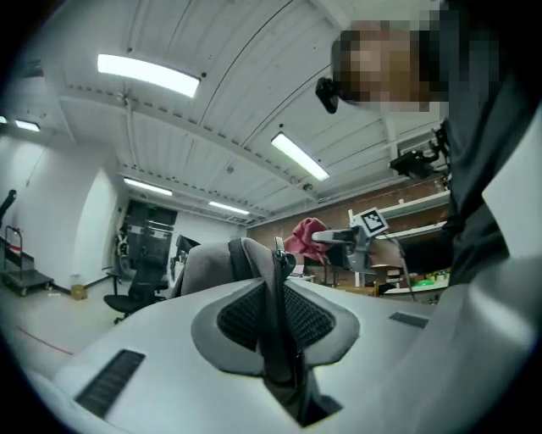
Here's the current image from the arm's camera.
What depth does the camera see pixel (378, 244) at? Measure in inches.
roughly 10.0 in
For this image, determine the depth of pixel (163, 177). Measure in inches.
roughly 107.4 in
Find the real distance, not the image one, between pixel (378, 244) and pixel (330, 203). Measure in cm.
roughly 320.5 cm
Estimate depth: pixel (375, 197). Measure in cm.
roughly 240.5 cm
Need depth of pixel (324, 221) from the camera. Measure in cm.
roughly 326.5 cm
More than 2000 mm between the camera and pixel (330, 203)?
yes
